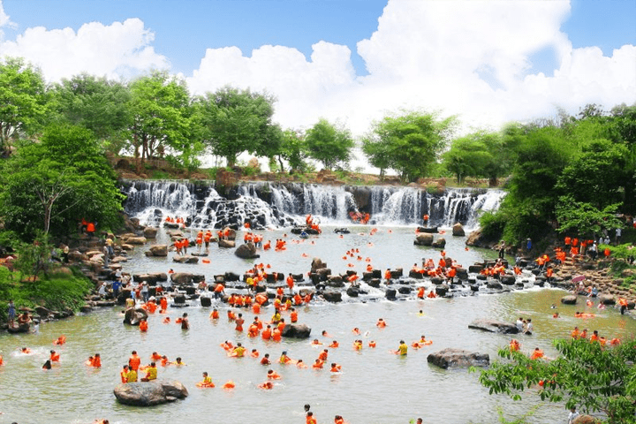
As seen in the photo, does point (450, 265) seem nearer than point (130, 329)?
No

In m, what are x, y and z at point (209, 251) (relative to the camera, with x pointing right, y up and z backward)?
(-10.36, -3.76, -60.09)

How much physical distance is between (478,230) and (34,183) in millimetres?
45920

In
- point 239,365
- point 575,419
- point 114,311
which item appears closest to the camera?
point 575,419

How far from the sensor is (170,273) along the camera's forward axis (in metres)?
45.7

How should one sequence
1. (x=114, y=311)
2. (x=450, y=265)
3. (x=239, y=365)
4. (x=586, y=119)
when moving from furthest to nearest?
(x=586, y=119) > (x=450, y=265) > (x=114, y=311) > (x=239, y=365)

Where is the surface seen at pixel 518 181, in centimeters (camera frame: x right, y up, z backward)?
(1990, 302, -6212)

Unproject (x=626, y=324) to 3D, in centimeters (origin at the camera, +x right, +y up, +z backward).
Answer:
(1884, -687, -3828)

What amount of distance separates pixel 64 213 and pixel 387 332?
28.2 m

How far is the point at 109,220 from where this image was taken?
194 ft

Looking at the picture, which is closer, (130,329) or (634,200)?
(130,329)

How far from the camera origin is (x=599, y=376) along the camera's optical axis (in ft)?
58.1

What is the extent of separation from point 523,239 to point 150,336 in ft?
134

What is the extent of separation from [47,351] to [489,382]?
2104 cm

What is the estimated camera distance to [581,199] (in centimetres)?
5809

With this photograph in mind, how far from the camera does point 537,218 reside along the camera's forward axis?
60812 mm

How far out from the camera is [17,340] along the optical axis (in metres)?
31.0

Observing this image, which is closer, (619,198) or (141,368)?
(141,368)

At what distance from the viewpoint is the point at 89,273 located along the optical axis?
137 feet

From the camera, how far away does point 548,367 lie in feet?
61.8

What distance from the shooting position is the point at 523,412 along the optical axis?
24828mm

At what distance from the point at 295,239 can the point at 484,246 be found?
20.5 meters

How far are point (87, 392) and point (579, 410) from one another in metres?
19.3
